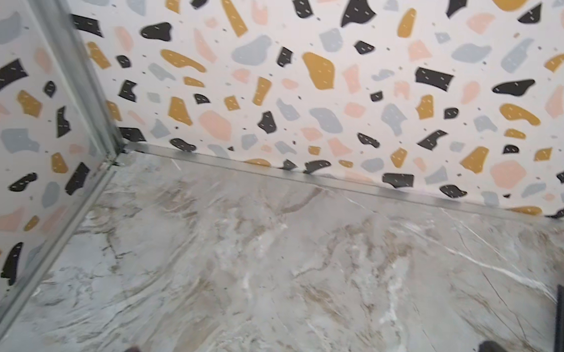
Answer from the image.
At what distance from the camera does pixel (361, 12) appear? 41.3 cm
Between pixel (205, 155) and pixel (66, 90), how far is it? 22.6 cm
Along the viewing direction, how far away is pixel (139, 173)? 58.4 cm
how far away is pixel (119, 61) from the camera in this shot 53.2 cm
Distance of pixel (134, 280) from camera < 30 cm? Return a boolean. false
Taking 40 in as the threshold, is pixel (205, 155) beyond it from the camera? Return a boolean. false
